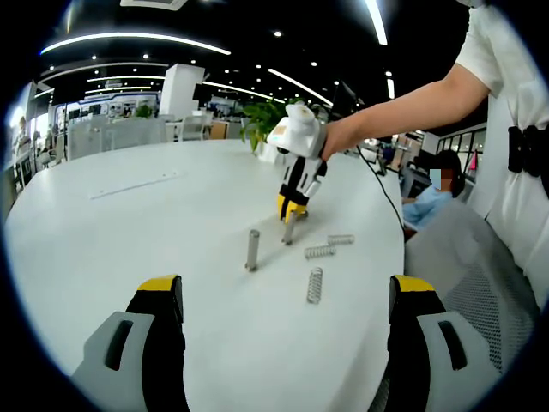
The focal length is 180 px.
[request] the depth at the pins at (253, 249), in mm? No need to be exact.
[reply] 205
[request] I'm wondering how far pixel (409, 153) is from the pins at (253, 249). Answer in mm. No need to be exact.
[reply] 5648
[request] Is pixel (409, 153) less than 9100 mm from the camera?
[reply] yep
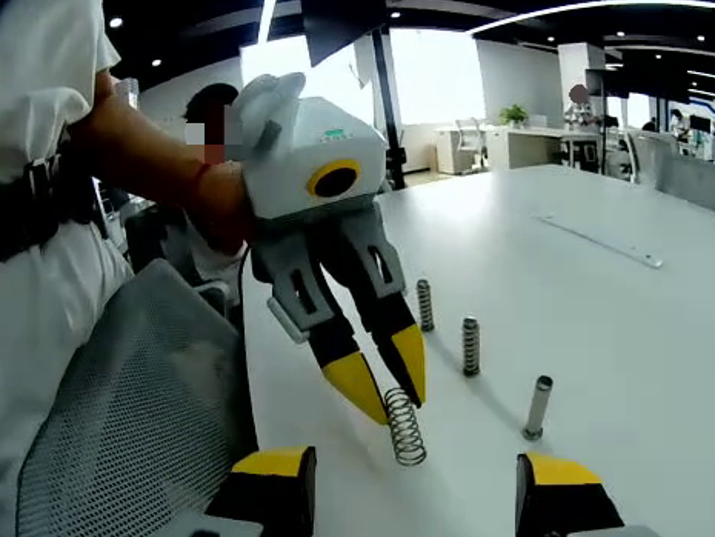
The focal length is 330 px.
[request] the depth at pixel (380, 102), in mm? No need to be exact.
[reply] 998
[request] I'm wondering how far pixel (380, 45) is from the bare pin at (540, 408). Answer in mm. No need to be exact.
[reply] 1127
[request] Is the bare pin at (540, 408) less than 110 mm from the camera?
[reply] nope
